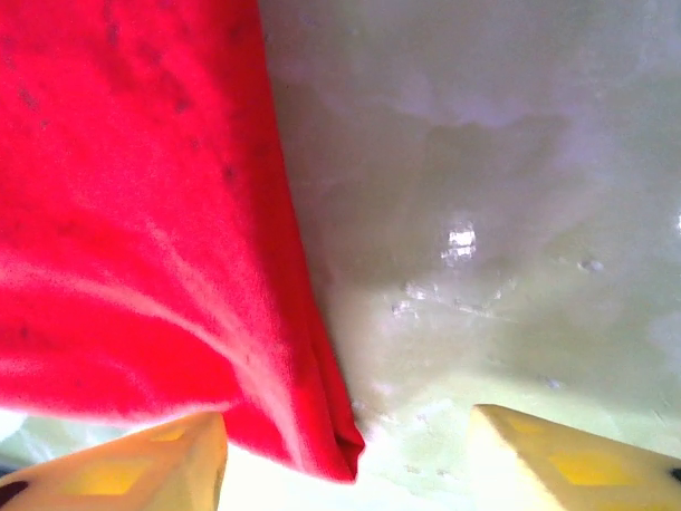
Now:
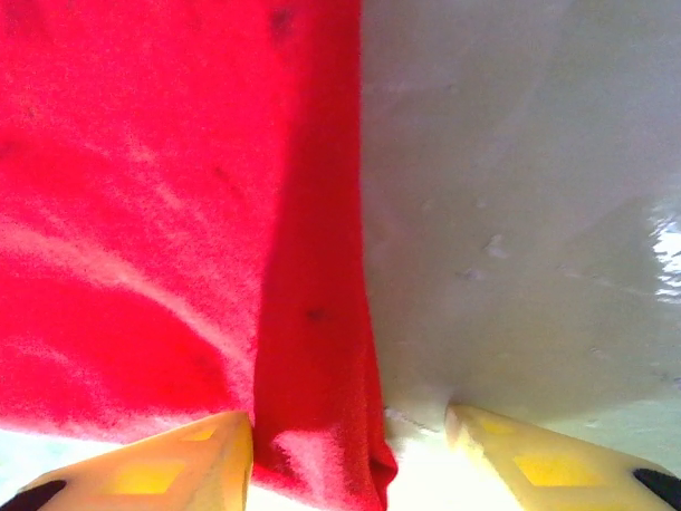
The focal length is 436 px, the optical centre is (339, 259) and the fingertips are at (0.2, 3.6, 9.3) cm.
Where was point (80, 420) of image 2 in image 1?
[138, 410]
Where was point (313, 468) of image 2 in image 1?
[294, 445]
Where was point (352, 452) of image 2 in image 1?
[320, 432]
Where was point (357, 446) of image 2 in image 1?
[324, 427]
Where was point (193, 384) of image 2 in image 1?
[215, 382]
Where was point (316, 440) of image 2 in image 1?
[294, 424]
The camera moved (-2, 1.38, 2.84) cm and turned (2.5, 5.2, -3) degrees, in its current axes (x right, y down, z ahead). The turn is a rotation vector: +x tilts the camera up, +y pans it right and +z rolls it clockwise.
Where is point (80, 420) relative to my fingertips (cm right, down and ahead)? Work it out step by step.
Match in image 1: (138, 410)
Lens distortion: small
With the camera's turn undone = (138, 410) rotated by (-2.5, -5.2, 3) degrees = (75, 427)
Parallax in y = 427 − 420 = 7 px, too small to triangulate
Estimated depth ≈ 12.3 cm
Right of the camera = (x − centre x) × depth ÷ focal length = (80 − 339) × 12.3 ÷ 436 = -7.3 cm
Down from the camera = (y − centre y) × depth ÷ focal length = (420 − 259) × 12.3 ÷ 436 = 4.5 cm
Offset = (right, down, depth) − fingertips = (-7.3, 4.5, 12.3) − (0.2, 3.6, 9.3) = (-7.5, 0.9, 3.0) cm
Is that point where the fingertips would close? no
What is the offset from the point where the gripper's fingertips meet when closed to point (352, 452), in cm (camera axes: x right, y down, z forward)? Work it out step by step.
Match in image 1: (320, 432)
Lens distortion: small
With the camera's turn undone = (320, 432) rotated by (-2.5, -5.2, 3) degrees = (270, 454)
Parallax in x = 270 − 352 = -82 px
Pixels from centre = 270 − 339 = -69 px
Depth = (focal length × move right − pixels from centre × move ahead) ÷ parallax = (436 × (-2) − (-69) × 2.84) ÷ (-82) = (-872 − (-195.96)) ÷ (-82) = -676.04 ÷ (-82) = 8.2 cm
Right of the camera = (x − centre x) × depth ÷ focal length = (352 − 339) × 8.2 ÷ 436 = 0.2 cm
Down from the camera = (y − centre y) × depth ÷ focal length = (452 − 259) × 8.2 ÷ 436 = 3.6 cm
Offset = (right, down, depth) − fingertips = (0.2, 3.6, 8.2) − (0.2, 3.6, 9.3) = (0.0, 0.0, -1.1) cm
Is that point where the fingertips would close? yes
